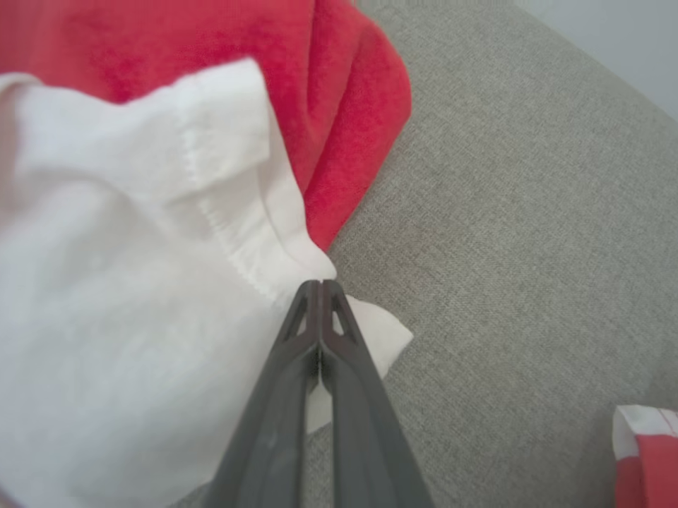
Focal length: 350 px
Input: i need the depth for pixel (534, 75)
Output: Depth: 18.8cm.
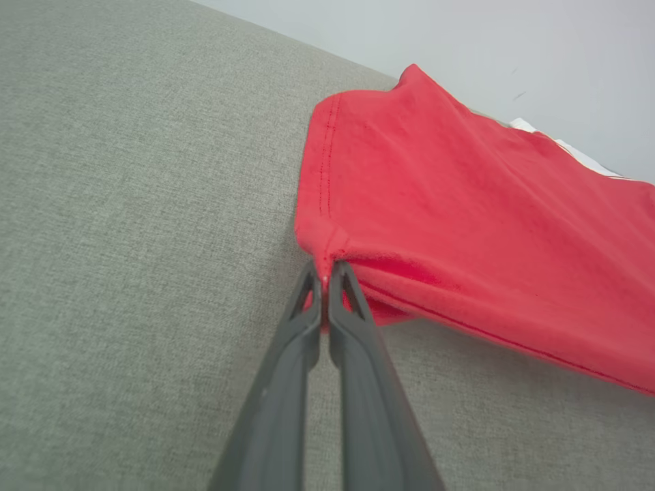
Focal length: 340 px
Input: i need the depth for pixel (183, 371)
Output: Depth: 12.7cm.
